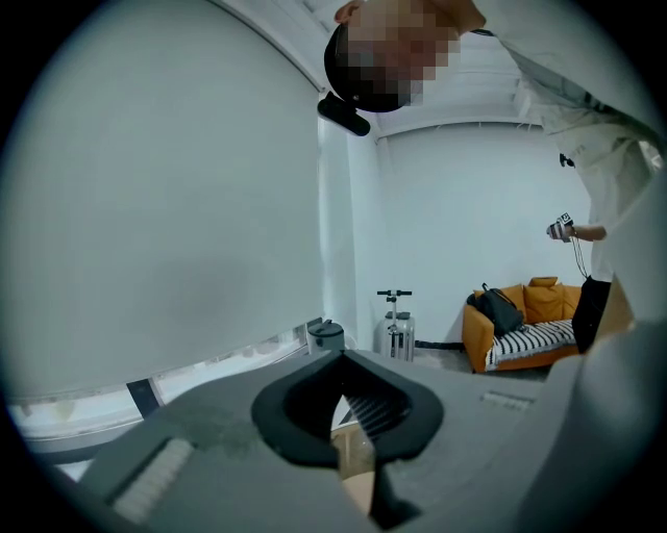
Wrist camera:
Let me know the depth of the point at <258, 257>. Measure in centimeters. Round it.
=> That's 56 cm.
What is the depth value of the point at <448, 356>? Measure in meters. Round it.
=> 1.31 m or so.
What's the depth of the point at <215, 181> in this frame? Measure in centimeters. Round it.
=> I'd estimate 40 cm.
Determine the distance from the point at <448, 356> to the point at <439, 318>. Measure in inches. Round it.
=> 17 in
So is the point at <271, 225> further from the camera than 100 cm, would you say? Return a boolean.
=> false
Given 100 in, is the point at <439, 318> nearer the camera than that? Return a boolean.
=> true
